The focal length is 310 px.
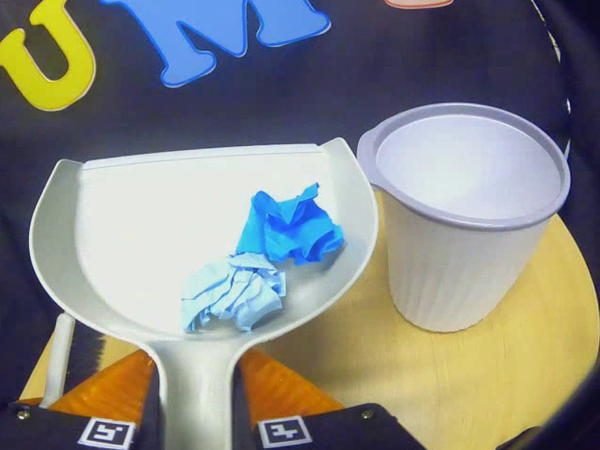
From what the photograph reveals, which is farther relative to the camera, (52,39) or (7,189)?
(7,189)

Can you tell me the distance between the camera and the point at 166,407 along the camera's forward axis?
3.33 inches

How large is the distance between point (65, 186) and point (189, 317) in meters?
0.118

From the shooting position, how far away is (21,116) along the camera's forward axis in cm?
40.8

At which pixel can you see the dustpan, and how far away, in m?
[158,218], 0.152 m

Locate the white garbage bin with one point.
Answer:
[463, 218]

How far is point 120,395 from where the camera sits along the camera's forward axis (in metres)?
0.076

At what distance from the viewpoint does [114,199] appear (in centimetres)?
15.0

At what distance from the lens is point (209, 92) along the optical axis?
18.14 inches

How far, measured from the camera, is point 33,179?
20.40 inches

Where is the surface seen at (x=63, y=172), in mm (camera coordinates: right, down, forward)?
(-141, -38, 137)

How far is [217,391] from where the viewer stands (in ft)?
0.322

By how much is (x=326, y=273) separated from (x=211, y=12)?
0.484 m

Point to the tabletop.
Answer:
(496,378)

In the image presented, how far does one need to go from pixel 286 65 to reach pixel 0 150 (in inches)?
28.53

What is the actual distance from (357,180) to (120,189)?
140 millimetres

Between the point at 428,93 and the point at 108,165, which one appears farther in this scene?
the point at 428,93

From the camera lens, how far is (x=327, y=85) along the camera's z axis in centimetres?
48.7

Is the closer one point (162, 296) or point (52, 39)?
point (162, 296)

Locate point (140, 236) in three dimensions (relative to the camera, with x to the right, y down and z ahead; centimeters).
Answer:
(-8.6, 0.8, 14.6)
